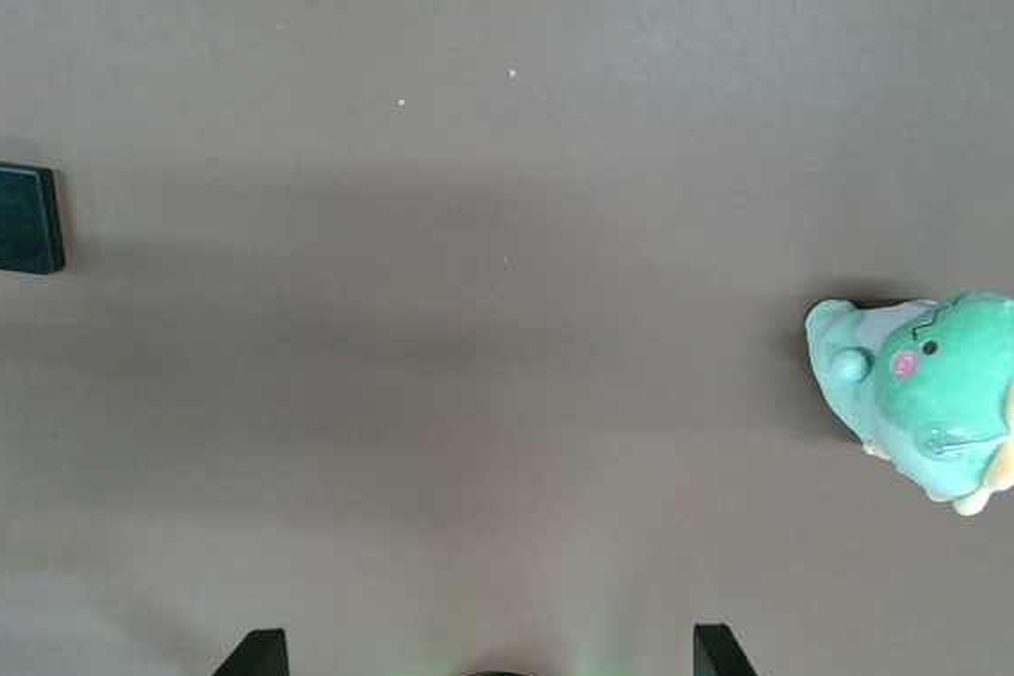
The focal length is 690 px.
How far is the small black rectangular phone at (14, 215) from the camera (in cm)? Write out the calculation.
Real size ≈ 8.5 cm
Opposite edges: (14, 164), (14, 272)
Size in the image = 272 - 164 = 108 px
Depth = focal length × real size / size in the image = 690 × 8.5 / 108 = 54.3 cm
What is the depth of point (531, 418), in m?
0.59
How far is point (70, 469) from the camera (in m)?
0.64
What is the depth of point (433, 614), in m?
0.68
